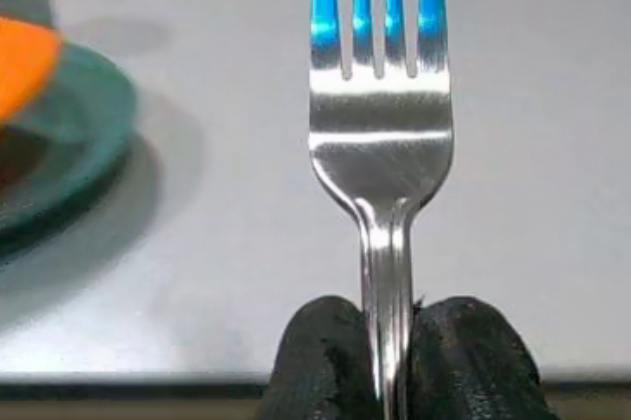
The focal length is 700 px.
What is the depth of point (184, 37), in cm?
47.9
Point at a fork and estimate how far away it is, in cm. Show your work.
Pixel: (381, 120)
Endpoints: (313, 165), (448, 165)
Span in the image = 448 - 313 = 135 px
Physical span ~ 2.2 cm
Distance = focal length * physical span / span in the image = 700 * 2.2 / 135 = 11.4 cm
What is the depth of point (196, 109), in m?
0.390
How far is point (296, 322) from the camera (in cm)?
10.1
